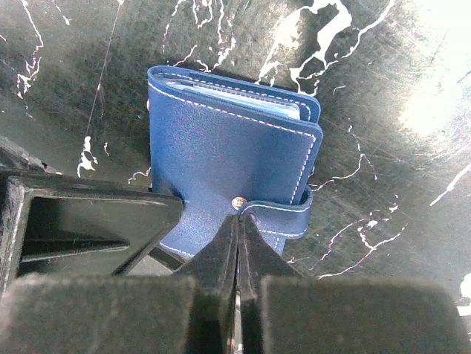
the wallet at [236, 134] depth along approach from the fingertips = 1.9 centimeters
